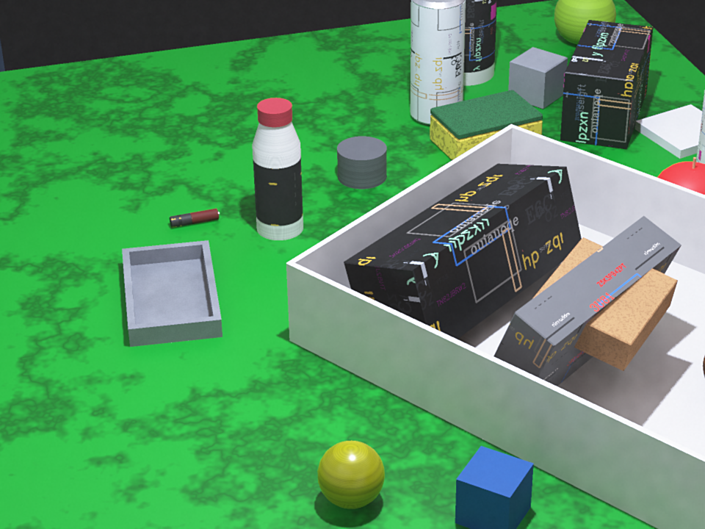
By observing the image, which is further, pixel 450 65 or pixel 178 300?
pixel 450 65

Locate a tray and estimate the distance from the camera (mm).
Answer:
[170,294], 1322 mm

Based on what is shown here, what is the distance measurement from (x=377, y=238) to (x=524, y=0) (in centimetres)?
289.0

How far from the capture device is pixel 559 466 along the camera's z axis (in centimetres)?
111.7

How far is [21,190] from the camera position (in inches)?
58.18

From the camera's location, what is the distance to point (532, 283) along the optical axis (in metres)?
1.287

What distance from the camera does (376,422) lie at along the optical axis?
1179 mm

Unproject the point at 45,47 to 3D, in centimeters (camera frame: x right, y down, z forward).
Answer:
(-76.4, -54.0, 388.4)

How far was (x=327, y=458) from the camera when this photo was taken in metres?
1.081

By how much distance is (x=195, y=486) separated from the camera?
1121 millimetres

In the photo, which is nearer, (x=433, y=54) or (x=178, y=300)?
(x=178, y=300)

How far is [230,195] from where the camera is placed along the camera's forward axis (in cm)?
146.4

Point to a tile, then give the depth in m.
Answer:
(674,130), 1.541 m

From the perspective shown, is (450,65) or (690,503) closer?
(690,503)

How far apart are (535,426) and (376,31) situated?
0.761 m

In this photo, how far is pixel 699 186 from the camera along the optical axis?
4.434ft

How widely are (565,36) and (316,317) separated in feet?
2.039

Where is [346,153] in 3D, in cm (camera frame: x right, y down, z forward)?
(-0.6, -10.4, 146.5)

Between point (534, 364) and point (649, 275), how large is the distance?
0.411 feet
